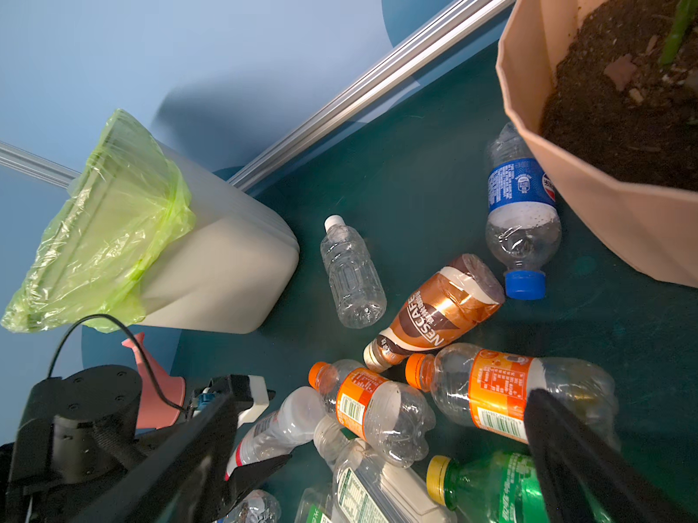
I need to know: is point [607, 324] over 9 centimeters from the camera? yes
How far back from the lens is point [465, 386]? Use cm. 23.1 centimeters
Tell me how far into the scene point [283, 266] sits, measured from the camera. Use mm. 507 millimeters
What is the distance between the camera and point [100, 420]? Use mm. 249 millimeters
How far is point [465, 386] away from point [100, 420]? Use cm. 28.6 centimeters
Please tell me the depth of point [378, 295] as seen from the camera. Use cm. 35.7 centimeters
